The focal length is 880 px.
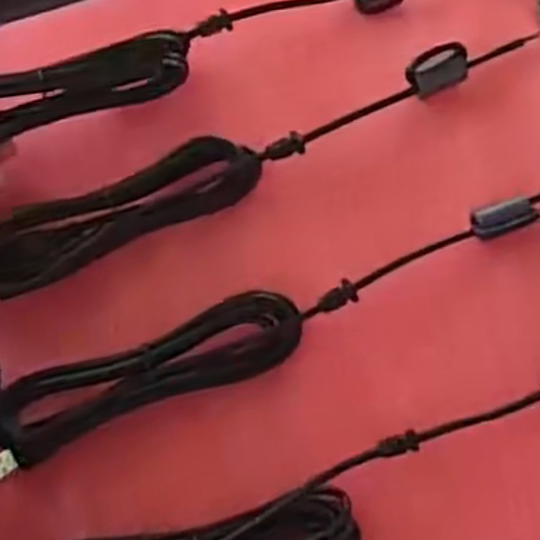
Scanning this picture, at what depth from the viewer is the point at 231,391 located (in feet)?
1.422

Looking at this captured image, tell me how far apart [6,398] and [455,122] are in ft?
0.862

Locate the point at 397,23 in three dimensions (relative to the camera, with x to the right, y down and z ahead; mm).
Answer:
(72, -139, 490)

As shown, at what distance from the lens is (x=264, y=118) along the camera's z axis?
0.480 metres

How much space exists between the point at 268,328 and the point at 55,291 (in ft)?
0.342

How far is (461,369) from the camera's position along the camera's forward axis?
423 mm

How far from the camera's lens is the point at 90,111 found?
18.07 inches

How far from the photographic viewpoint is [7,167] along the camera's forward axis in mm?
446

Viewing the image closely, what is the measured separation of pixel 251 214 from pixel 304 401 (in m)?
0.099

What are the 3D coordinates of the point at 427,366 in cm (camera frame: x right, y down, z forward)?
(7.6, 4.7, 42.4)

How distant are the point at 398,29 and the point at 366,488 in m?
0.250

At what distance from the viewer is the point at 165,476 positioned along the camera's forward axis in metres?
0.429

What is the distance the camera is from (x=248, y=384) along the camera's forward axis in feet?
1.422

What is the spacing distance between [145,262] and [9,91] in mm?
108

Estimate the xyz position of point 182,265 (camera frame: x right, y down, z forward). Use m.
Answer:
(-0.044, -0.002, 0.449)

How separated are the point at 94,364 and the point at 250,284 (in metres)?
0.085

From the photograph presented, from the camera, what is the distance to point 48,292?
43.7 centimetres

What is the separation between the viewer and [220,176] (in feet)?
1.482
